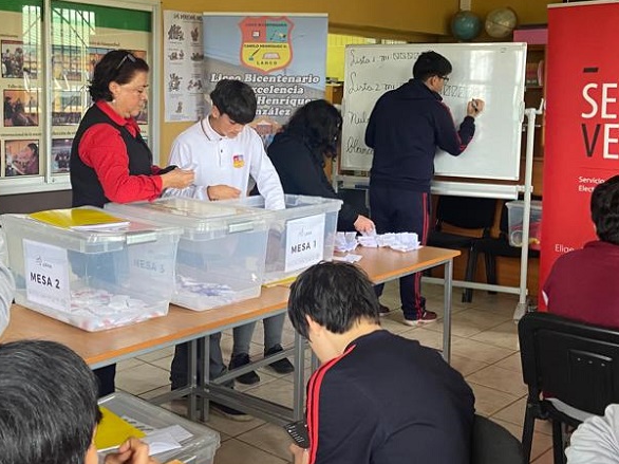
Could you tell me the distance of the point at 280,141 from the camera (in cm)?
390

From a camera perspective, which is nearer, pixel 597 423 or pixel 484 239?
pixel 597 423

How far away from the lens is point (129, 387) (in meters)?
3.81

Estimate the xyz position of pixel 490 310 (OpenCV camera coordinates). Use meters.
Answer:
(1.26, 0.54, 5.45)

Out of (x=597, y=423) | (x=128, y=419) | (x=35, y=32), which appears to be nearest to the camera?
(x=597, y=423)

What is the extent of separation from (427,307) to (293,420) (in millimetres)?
2457

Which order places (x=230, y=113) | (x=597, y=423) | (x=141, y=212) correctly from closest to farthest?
(x=597, y=423) < (x=141, y=212) < (x=230, y=113)

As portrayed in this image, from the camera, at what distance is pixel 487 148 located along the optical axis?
512cm

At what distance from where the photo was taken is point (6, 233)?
2.48 metres

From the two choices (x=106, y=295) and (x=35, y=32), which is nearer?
(x=106, y=295)

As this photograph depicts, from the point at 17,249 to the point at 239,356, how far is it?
5.25 feet

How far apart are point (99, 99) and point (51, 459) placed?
2271 mm

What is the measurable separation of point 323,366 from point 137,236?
95 cm

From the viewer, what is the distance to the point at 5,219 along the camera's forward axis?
7.90 ft

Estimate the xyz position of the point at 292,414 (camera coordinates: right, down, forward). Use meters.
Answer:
(-0.08, 0.78, 3.32)

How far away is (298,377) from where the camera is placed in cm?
314

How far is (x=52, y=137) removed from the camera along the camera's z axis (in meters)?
4.48

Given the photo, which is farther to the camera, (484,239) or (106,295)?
(484,239)

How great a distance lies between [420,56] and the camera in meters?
4.89

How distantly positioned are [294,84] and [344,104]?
514 millimetres

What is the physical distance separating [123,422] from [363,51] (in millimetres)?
4114

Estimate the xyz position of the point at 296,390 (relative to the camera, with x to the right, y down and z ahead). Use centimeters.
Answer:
(-6, 65, 316)

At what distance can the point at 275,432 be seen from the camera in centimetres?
340
